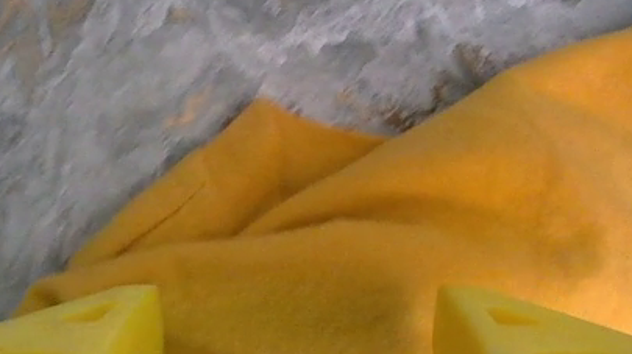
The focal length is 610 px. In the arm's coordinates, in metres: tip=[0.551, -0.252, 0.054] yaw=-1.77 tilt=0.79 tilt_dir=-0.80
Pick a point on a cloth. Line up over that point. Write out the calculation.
Cloth: at (601, 186)
Going straight down, the gripper lands at: (268, 310)
Offset right in the picture ≈ 0.082 m
Offset up in the picture ≈ 0.021 m
Picture right, in the arm's axes = (cos(yaw), sin(yaw)) = (cos(-1.77), sin(-1.77)) = (-0.198, -0.980)
Picture up, in the arm's axes = (-sin(yaw), cos(yaw)) = (0.980, -0.198)
Move = offset right · picture right + offset up · picture up = 0.082 · (-0.198, -0.980) + 0.021 · (0.980, -0.198) = (0.004, -0.085) m
Goal = tip + move = (0.551, -0.252) + (0.004, -0.085) = (0.555, -0.337) m
Length of the move = √(0.004² + (-0.085)²) = 0.085 m
Lined up before the move (within 0.02 m)? 0.085 ≥ 0.02, so no
